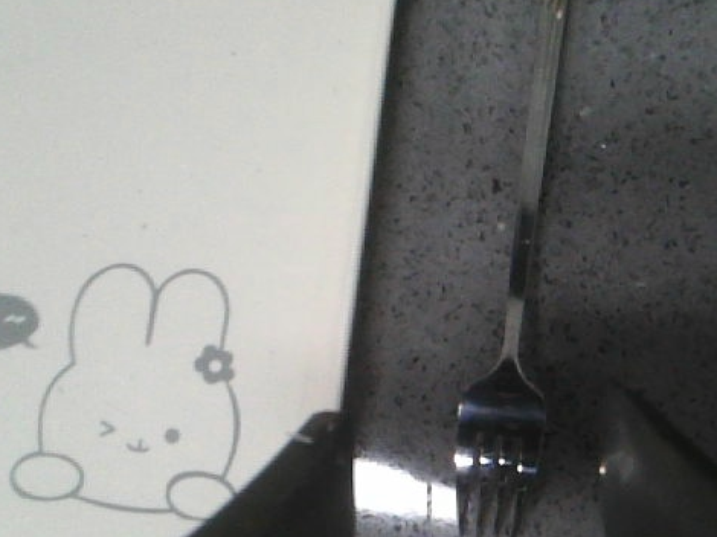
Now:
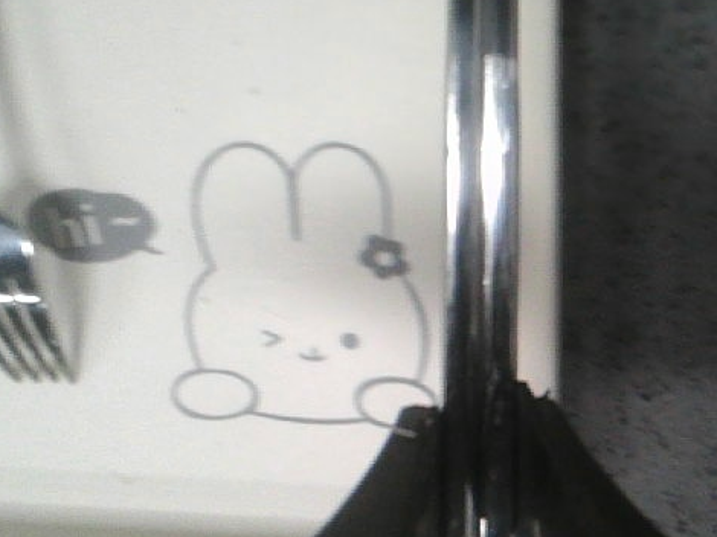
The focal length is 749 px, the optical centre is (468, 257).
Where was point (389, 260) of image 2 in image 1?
[218, 367]
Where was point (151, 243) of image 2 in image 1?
[31, 339]
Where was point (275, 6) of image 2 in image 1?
[171, 167]
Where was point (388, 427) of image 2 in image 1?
[190, 518]
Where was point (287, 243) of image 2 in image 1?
[140, 346]
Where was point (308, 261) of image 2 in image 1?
[154, 363]
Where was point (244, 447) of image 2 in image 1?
[61, 532]
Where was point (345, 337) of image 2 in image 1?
[169, 433]
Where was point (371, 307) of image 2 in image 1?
[198, 408]
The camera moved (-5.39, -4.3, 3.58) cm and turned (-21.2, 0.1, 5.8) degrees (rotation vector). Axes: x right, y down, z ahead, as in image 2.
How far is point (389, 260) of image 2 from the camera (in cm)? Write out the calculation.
Match in image 1: (218, 367)
Lens distortion: small
With the camera's turn undone = (218, 367) rotated by (21.2, -0.1, -5.8) degrees = (213, 112)
Disparity in x = 213 - 389 = -176 px
Pixels from centre = 213 - 468 = -255 px
Depth = (focal length * move right - pixels from centre * move ahead) / disparity = (749 * (-5.39) - (-255) * 3.58) / (-176) = (-4037.11 - (-912.9)) / (-176) = -3124.21 / (-176) = 17.8 cm
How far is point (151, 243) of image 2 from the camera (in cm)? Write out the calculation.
Match in image 1: (31, 339)
Lens distortion: small
With the camera's turn undone = (31, 339) rotated by (21.2, -0.1, -5.8) degrees = (18, 103)
Disparity in y = 103 - 243 = -140 px
Pixels from centre = 103 - 257 = -154 px
Depth = (focal length * move down - pixels from centre * move ahead) / disparity = (749 * (-4.3) - (-154) * 3.58) / (-140) = (-3220.7 - (-551.32)) / (-140) = -2669.38 / (-140) = 19.1 cm
